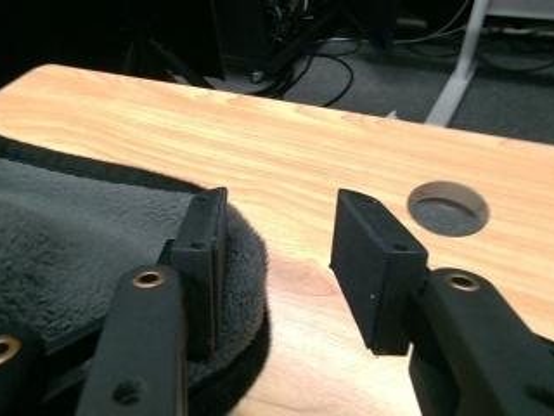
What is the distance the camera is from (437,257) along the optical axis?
0.232 m

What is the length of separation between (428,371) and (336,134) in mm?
271

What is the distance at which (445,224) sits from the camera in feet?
0.818

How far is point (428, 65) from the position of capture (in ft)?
5.050

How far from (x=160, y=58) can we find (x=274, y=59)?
45.4 cm

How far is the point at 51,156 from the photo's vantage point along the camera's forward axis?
0.529 ft

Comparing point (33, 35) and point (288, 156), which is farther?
point (33, 35)

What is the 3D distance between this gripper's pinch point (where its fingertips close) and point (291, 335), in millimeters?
115

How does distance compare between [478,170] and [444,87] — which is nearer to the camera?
[478,170]

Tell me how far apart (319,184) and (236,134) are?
0.101m

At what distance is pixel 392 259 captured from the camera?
74mm

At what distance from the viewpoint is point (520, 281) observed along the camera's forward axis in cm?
21.6

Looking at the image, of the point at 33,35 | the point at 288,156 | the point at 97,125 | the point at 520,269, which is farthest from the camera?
the point at 33,35

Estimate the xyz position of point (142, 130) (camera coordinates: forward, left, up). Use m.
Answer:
(0.364, 0.133, 0.077)

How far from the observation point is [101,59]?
1.340 m

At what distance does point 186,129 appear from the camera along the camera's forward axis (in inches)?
14.01

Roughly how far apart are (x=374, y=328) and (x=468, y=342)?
26mm

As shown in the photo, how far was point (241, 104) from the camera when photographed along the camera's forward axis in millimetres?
371

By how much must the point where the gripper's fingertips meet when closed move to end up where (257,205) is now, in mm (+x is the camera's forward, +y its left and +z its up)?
(165, 16, 8)

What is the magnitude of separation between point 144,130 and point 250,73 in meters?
1.291

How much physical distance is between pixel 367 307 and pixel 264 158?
0.240 m

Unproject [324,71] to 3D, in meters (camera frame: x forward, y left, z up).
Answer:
(1.615, -0.200, 0.579)

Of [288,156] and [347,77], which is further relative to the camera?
[347,77]

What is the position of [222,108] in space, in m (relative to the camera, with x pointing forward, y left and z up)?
(0.373, 0.055, 0.100)

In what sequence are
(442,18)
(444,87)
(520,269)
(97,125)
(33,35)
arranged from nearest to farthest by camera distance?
(520,269), (97,125), (33,35), (444,87), (442,18)

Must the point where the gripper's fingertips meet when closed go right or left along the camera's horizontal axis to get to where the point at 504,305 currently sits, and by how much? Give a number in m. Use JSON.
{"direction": "right", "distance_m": 0.036}

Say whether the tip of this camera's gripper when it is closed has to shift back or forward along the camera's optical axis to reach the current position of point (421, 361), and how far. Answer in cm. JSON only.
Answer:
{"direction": "back", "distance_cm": 4.2}
